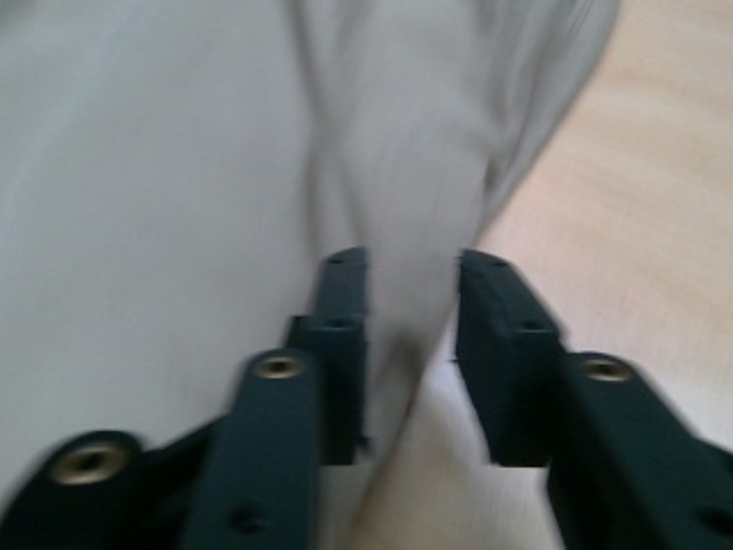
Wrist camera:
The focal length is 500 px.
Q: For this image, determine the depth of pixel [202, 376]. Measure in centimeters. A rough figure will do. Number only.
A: 15
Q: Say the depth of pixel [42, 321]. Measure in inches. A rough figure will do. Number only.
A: 6
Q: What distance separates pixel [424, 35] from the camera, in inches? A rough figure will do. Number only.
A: 8
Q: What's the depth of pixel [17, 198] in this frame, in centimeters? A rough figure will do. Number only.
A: 18
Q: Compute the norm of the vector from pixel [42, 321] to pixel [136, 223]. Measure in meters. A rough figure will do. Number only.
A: 0.04
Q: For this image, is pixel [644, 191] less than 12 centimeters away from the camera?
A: no
